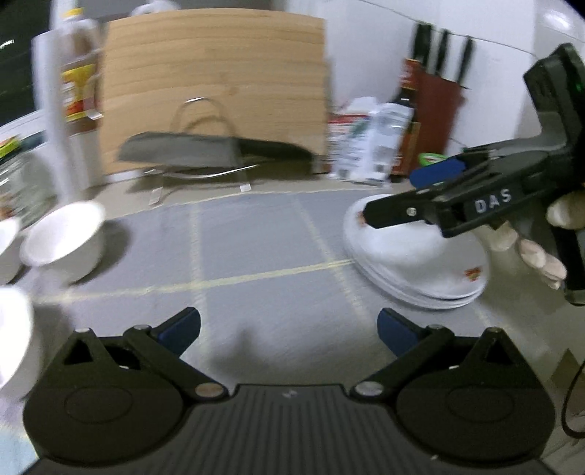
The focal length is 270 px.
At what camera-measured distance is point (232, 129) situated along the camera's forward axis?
0.363 meters

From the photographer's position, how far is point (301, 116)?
1.281 ft

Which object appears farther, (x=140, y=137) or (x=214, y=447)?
(x=140, y=137)

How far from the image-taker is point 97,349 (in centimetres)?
6.9

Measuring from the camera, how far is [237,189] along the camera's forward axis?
413 millimetres

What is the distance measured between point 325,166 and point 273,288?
28.9 cm

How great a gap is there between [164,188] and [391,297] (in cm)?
36.8

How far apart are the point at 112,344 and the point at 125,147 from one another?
0.332 m

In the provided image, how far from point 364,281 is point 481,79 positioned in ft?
1.588

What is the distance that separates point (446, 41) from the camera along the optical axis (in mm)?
371

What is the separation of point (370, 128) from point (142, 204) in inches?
15.15

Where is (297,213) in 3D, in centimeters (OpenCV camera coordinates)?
(1.0, -4.3, 37.2)

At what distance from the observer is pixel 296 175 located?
469 millimetres

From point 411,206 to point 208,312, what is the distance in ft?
0.616

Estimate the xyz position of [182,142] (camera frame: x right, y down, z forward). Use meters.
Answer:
(-0.148, -0.141, 0.336)

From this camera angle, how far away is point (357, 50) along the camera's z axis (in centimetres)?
41.8

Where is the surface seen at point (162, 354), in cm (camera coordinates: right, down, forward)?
(-4.2, 3.6, 7.7)

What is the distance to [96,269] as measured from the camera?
0.252 metres

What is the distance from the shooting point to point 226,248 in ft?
0.998

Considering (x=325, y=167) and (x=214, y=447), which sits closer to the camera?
(x=214, y=447)

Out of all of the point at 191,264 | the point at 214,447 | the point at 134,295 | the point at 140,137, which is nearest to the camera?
the point at 214,447

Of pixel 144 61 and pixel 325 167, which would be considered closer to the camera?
pixel 144 61

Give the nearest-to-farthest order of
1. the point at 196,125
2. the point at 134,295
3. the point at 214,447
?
the point at 214,447, the point at 134,295, the point at 196,125
